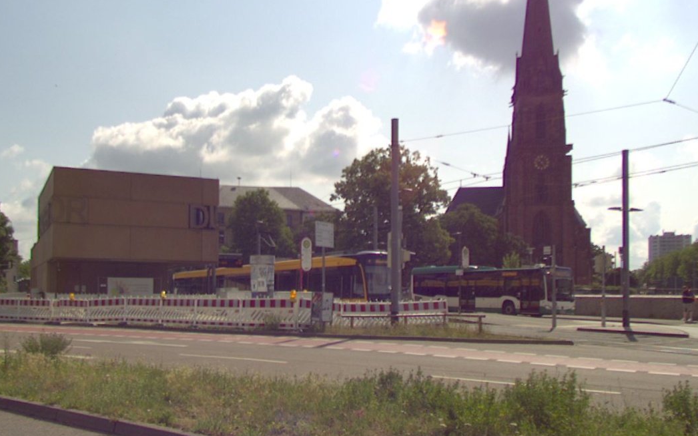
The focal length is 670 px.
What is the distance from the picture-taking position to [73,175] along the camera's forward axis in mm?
33899

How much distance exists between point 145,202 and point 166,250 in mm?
2803

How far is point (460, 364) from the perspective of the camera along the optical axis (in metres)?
13.3

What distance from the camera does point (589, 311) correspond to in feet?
151

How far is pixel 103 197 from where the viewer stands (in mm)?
34552

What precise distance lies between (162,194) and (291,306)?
18088 millimetres

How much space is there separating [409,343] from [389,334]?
3162mm

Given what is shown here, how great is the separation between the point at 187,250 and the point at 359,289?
10330 millimetres

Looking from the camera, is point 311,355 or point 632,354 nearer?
point 311,355

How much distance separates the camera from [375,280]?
32.6 m

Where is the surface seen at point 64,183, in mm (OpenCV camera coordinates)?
(-14888, -1786, 33629)

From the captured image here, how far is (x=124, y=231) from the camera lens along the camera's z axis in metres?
34.9

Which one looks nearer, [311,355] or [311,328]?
[311,355]

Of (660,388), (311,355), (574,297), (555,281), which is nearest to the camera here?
(660,388)

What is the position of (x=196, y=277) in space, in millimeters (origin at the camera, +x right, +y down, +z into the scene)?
(-12800, 4790, 54422)

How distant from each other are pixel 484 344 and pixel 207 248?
22.1 m

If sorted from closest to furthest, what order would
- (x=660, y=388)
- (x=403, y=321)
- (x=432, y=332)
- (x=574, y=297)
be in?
(x=660, y=388), (x=432, y=332), (x=403, y=321), (x=574, y=297)

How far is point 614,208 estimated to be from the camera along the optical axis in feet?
94.2

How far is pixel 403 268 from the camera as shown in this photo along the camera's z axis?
26.2m

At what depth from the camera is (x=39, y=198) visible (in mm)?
41466

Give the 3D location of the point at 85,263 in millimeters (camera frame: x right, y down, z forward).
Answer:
(-14403, 2354, 35040)

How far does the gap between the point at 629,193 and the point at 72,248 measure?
26.4 meters

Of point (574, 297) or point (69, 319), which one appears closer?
point (69, 319)
